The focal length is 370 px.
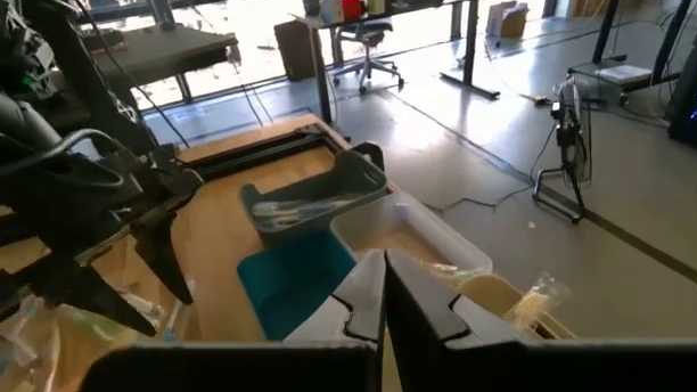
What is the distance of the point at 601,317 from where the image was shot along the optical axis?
1.338 meters

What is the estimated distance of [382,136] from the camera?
272.3cm

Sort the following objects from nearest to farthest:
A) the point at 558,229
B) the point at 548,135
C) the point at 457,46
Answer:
the point at 558,229 < the point at 548,135 < the point at 457,46

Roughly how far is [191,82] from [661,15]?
4952mm

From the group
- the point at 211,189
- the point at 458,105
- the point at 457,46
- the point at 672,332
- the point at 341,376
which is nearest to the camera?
the point at 341,376

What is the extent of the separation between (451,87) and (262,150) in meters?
2.939

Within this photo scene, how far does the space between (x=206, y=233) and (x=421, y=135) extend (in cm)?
224.4

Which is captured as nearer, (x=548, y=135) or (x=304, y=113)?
(x=548, y=135)

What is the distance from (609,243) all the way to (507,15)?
343.6 cm

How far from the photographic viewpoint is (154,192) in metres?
0.321

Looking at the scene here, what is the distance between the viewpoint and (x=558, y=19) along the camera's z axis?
4892 mm

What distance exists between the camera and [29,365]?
42.6cm

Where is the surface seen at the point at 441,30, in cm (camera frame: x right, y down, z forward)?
(106.2, -189.6, 418.5)

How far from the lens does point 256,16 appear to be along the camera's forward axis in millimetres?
3572

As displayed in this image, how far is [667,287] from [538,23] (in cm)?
452.4

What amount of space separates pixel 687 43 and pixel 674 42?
0.201m

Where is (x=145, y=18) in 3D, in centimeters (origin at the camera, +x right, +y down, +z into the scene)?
(-172.6, -150.4, 312.3)

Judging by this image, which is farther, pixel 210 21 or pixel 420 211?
pixel 210 21

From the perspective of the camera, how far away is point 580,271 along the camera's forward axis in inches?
59.78

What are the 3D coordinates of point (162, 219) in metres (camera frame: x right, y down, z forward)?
(-0.156, 0.019, 0.308)

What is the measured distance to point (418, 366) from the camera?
72 millimetres

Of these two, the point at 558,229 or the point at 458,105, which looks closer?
the point at 558,229

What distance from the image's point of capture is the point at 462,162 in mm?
2312
